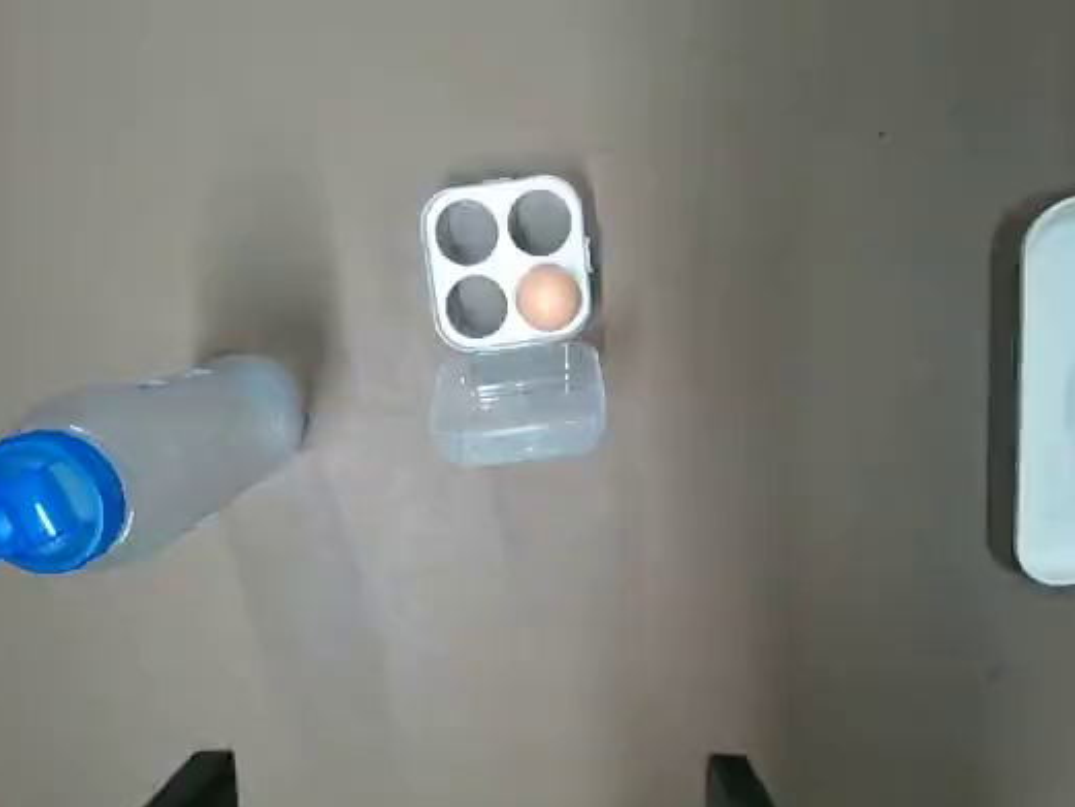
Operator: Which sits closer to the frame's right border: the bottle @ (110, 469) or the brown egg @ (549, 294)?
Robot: The brown egg.
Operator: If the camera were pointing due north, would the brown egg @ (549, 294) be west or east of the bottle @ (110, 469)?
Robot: East.
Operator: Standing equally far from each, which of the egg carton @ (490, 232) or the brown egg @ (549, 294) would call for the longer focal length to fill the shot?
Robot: The brown egg.
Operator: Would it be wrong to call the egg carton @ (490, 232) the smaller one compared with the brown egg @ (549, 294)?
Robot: Yes.
